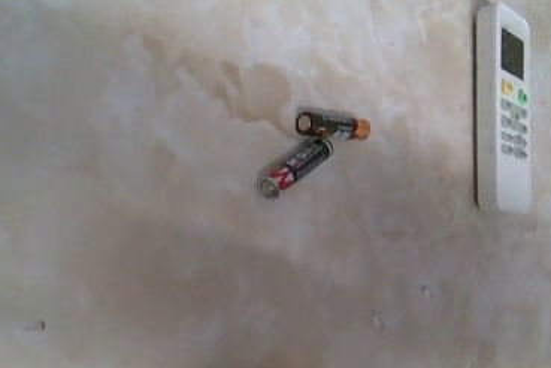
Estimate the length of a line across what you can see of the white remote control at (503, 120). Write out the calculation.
True size ≈ 13.0 cm
Opposite edges: (503, 5), (503, 211)
Apparent size = 211 - 5 = 206 px
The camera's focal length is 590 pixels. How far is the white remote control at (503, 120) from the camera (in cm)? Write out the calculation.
Depth = focal length · true size / apparent size = 590 · 13.0 / 206 = 37.2 cm
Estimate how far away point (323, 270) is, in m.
0.266
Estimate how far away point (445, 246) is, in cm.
34.5
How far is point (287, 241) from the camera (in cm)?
25.0
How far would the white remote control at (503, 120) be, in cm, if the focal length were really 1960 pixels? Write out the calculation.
Depth = focal length · true size / apparent size = 1960 · 13.0 / 206 = 123.7 cm
